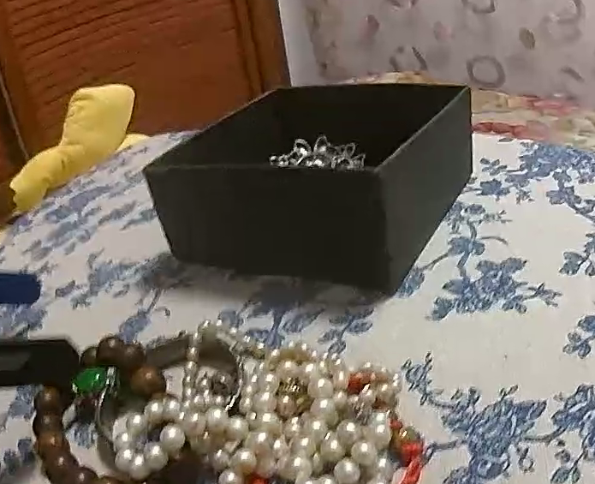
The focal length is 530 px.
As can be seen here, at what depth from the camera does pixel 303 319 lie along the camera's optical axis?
8.46 inches

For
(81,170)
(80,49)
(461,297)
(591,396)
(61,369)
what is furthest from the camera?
(80,49)

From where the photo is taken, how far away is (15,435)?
0.198 metres

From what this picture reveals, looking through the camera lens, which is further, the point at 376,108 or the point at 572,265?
the point at 376,108

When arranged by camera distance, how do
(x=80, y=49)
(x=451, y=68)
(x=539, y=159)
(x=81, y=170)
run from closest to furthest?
(x=539, y=159) → (x=81, y=170) → (x=80, y=49) → (x=451, y=68)

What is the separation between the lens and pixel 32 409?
21.0 cm

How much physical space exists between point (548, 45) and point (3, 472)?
2142 millimetres

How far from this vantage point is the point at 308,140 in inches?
13.55

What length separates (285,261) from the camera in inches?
9.42

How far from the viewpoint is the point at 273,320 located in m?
0.219

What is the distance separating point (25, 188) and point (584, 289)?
0.678 m

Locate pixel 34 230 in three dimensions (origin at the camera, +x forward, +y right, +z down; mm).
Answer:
(403, -218, -23)

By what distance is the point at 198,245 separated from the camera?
266mm

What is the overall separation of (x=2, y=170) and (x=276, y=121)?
2.592 ft

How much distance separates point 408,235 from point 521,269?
5.2 centimetres

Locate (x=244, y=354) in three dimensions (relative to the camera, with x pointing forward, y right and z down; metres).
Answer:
(0.194, -0.020, 0.041)

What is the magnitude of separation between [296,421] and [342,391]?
1.8cm

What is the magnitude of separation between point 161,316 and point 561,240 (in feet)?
0.631

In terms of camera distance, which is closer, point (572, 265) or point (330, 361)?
point (330, 361)

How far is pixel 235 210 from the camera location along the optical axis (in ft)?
0.780

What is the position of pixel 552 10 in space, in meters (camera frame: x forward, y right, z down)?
(1.737, 0.903, -0.957)

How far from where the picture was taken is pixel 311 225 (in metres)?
0.219

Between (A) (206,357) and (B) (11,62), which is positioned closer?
(A) (206,357)
